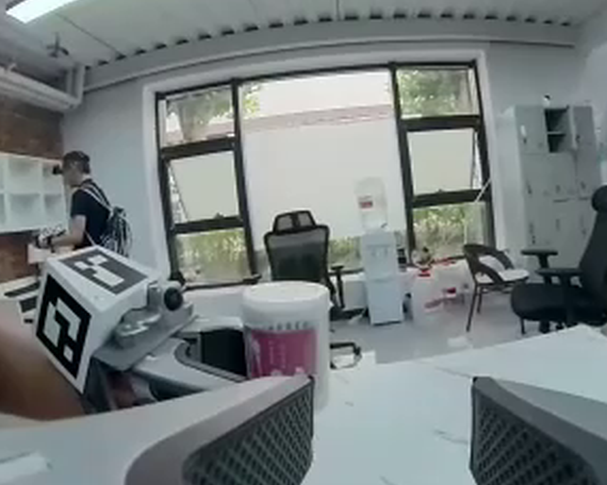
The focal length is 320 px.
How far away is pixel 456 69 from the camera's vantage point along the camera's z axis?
2.94 m

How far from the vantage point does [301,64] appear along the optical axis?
3.05 m

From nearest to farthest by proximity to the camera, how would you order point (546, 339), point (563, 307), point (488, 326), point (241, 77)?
point (546, 339) → point (563, 307) → point (488, 326) → point (241, 77)

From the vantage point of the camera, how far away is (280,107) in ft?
10.76

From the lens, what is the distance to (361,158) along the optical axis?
3219 millimetres

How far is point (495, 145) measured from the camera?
107.92 inches

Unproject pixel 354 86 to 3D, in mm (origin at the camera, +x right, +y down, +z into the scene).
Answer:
(482, -1651, 3136)

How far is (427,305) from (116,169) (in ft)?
11.17

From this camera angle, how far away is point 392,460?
411 millimetres

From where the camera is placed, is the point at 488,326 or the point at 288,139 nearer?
the point at 488,326

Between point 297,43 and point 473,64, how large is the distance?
6.304 ft

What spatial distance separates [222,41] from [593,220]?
13.167ft

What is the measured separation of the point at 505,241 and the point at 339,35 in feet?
8.61

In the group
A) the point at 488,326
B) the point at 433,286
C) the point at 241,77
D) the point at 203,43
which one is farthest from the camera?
the point at 241,77

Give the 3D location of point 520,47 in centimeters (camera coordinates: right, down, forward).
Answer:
(219.9, -210.4, 252.4)

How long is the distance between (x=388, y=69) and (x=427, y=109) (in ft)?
1.98

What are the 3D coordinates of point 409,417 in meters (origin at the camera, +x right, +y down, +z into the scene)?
(0.169, 0.308, 0.498)

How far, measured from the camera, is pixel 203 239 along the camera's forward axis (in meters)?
3.59

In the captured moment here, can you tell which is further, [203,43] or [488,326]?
[203,43]

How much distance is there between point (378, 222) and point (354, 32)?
184.8cm

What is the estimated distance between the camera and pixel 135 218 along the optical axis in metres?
3.35

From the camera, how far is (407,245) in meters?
3.22
